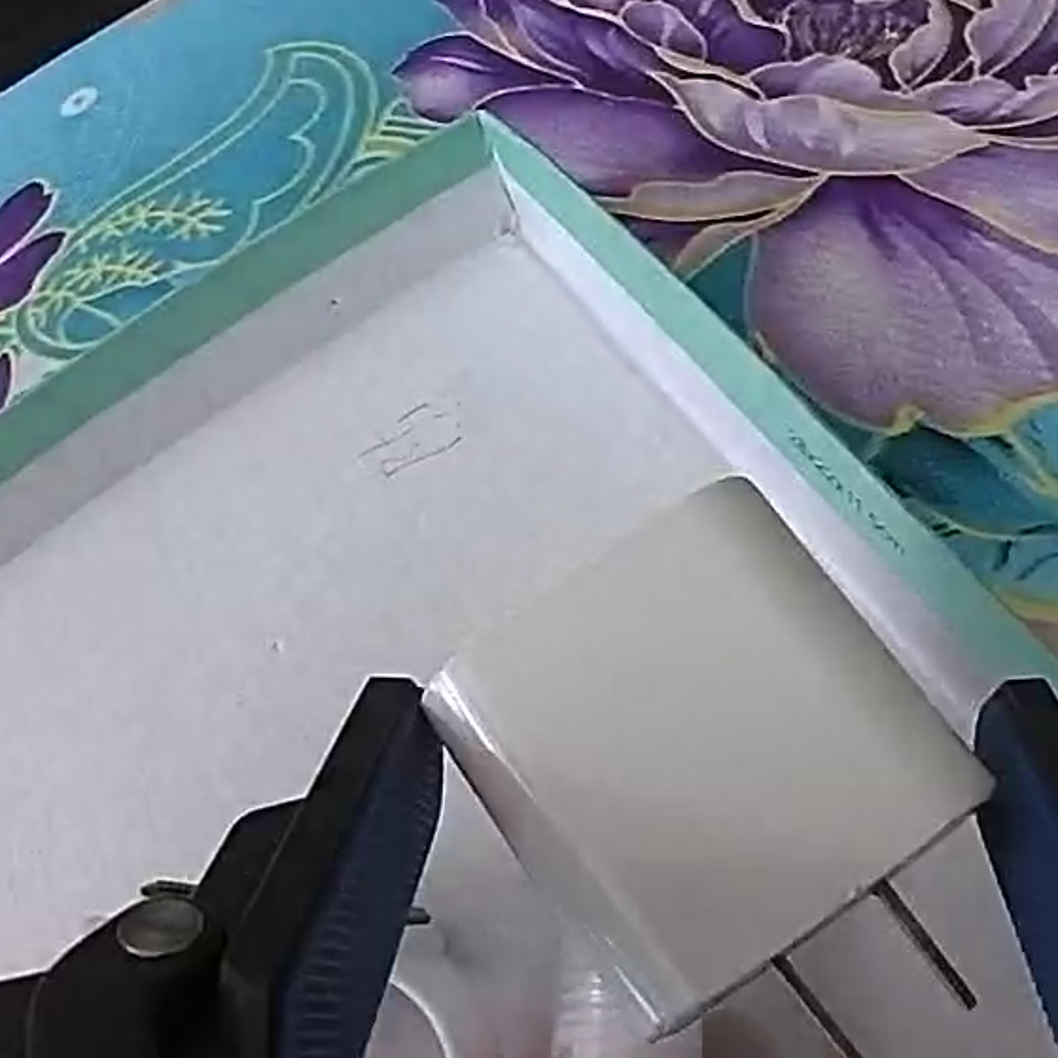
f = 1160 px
Question: Which border of the image, left or right, is farther from the white charger?
Answer: left

Question: Which way should the camera pan to push the white charger out of the frame as quickly as possible: right or left?
Answer: left

